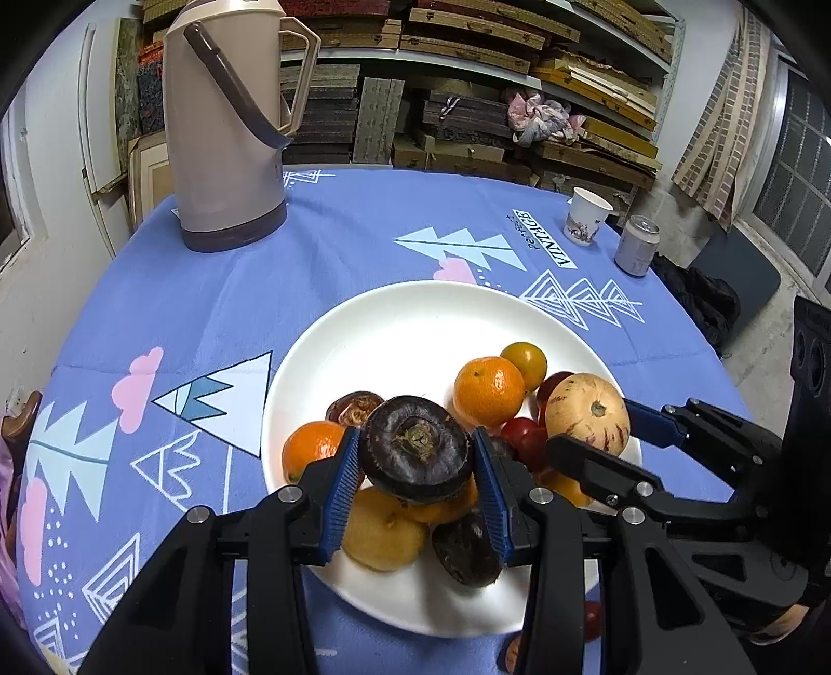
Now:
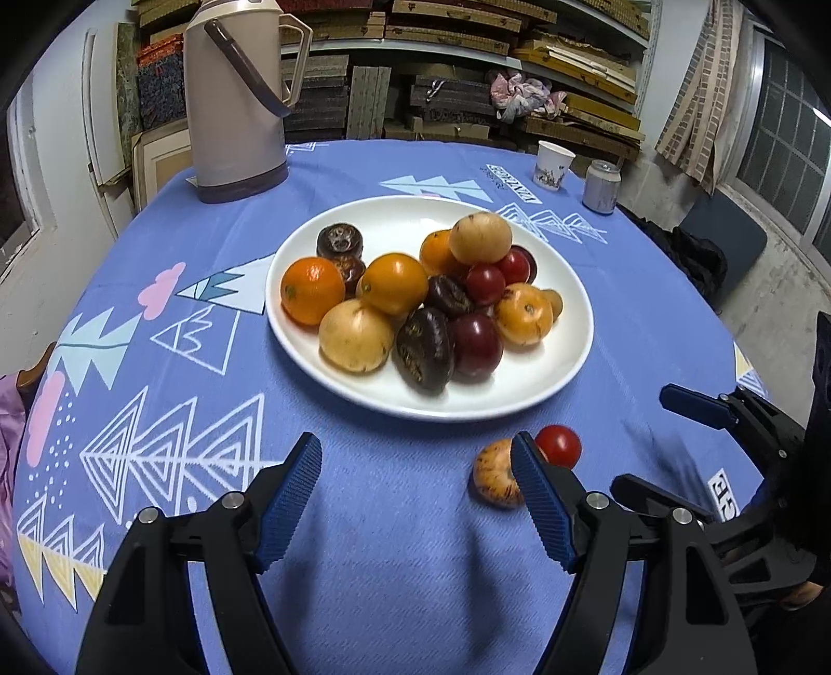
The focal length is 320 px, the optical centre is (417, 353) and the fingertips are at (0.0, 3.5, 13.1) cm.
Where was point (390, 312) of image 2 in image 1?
[429, 522]
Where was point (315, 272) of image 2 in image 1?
[325, 449]
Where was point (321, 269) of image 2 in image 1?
[332, 444]
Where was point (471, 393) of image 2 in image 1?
[513, 587]
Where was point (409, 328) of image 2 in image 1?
[451, 540]
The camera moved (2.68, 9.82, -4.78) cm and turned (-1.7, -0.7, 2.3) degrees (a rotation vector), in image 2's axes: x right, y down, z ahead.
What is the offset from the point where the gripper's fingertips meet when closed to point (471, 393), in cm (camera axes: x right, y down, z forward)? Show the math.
Match in image 1: (513, 587)
Lens distortion: too large to triangulate
Estimated depth ≈ 20.0 cm
Right of the camera = (x - centre x) × depth / focal length = (471 - 417) × 20.0 / 320 = 3.4 cm
Down from the camera = (y - centre y) × depth / focal length = (393 - 353) × 20.0 / 320 = 2.5 cm
From the fingertips = (right, down, depth) - fingertips = (3.4, 2.5, 20.0) - (0.0, 3.5, 13.1) = (3.4, -1.0, 6.9) cm
Between the fingers? no
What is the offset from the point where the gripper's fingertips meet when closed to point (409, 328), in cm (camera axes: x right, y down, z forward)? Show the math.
Match in image 1: (451, 540)
Lens distortion: too large to triangulate
Estimated depth ≈ 18.3 cm
Right of the camera = (x - centre x) × depth / focal length = (409 - 417) × 18.3 / 320 = -0.5 cm
Down from the camera = (y - centre y) × depth / focal length = (328 - 353) × 18.3 / 320 = -1.4 cm
From the fingertips = (right, down, depth) - fingertips = (-0.5, -1.4, 18.3) - (0.0, 3.5, 13.1) = (-0.5, -4.9, 5.2) cm
Between the fingers? no
